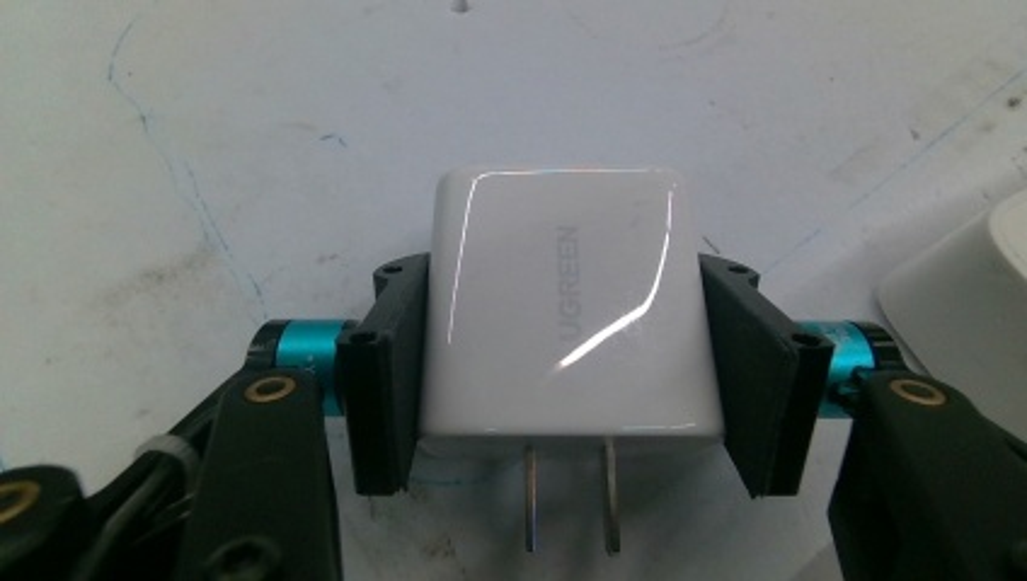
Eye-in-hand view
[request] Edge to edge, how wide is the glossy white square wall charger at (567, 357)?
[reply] 4.4 cm
